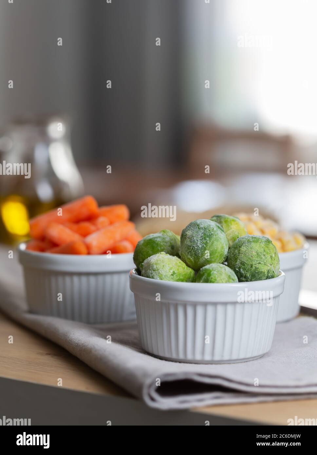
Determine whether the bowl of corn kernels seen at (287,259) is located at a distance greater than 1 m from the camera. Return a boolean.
False
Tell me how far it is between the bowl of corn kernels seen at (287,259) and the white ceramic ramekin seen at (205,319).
Approximately 0.111 m
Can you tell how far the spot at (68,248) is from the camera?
Approximately 0.584 m
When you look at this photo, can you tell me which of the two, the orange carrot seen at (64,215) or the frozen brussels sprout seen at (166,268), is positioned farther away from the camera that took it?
The orange carrot
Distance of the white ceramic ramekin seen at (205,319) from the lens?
Approximately 0.491 m
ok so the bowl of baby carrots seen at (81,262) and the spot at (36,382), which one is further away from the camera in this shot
The bowl of baby carrots seen at (81,262)
